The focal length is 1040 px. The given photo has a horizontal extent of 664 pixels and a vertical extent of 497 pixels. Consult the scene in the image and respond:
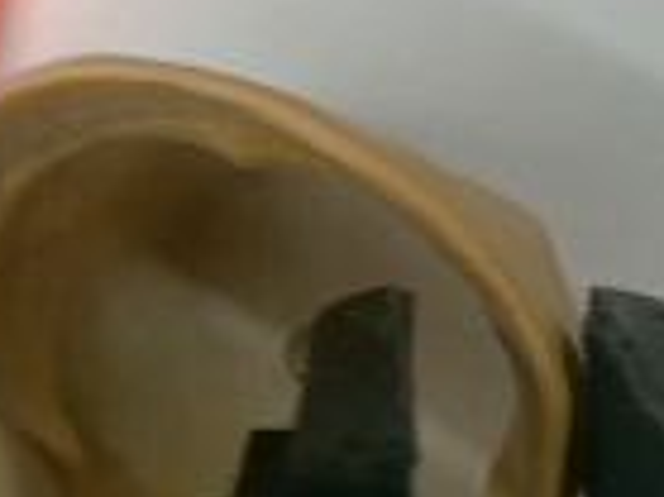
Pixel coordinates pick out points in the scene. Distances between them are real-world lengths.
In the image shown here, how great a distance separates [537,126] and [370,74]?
0.095 feet

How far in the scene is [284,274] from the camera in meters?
0.164

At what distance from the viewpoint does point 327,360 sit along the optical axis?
0.307ft

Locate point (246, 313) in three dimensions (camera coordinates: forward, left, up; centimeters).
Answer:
(16.4, 1.3, -1.0)

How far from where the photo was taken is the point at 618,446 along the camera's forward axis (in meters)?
0.085

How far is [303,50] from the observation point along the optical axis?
0.176 meters

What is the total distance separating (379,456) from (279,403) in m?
0.089

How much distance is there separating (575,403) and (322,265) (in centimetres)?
7.6

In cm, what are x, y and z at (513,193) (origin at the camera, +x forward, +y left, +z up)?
(16.3, -2.9, 0.9)

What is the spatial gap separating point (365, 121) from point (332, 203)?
0.059ft

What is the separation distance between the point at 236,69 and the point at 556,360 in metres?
0.105

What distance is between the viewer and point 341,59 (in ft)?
0.571

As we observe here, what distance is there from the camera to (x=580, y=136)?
0.526 ft

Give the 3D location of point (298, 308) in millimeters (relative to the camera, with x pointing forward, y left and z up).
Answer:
(166, 5, -10)

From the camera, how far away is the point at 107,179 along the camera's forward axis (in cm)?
13.5

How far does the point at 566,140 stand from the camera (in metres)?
0.161

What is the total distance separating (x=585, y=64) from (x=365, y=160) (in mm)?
85

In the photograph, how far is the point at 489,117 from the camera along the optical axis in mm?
165
